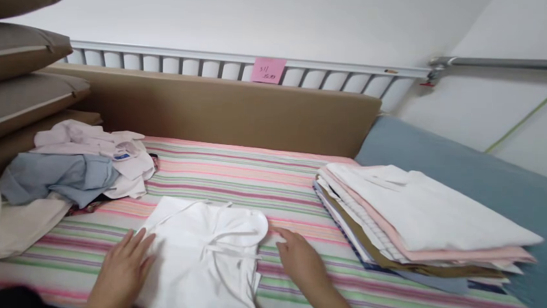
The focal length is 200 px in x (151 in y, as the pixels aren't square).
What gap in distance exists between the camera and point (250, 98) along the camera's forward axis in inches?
34.51

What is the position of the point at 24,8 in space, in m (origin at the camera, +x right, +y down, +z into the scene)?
(-0.543, -0.431, 0.243)

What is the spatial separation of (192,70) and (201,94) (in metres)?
0.217

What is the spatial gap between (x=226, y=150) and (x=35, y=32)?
80.1 centimetres

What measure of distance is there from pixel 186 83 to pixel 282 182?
25.27 inches

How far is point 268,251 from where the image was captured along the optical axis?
1.644ft

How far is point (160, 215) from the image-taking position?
0.462m

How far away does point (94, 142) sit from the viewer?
525mm

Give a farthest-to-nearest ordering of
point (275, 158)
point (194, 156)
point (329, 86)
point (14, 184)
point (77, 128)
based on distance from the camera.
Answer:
point (329, 86), point (275, 158), point (194, 156), point (77, 128), point (14, 184)

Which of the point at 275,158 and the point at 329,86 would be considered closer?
the point at 275,158

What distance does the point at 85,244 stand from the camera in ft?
1.182

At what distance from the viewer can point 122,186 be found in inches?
19.34

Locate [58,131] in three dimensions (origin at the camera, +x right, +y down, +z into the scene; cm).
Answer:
(-65.4, -7.3, 45.5)

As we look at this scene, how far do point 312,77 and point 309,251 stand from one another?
0.915m

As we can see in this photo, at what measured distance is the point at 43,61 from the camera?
362mm

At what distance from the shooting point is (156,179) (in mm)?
598

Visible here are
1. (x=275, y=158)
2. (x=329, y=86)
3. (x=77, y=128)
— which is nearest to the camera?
(x=77, y=128)

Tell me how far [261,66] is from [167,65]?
1.476 feet

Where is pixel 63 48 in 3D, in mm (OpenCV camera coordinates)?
(-604, -409, 388)

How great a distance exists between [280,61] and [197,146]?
62.0 centimetres

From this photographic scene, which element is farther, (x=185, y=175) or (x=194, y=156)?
(x=194, y=156)

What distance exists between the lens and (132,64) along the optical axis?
0.758m
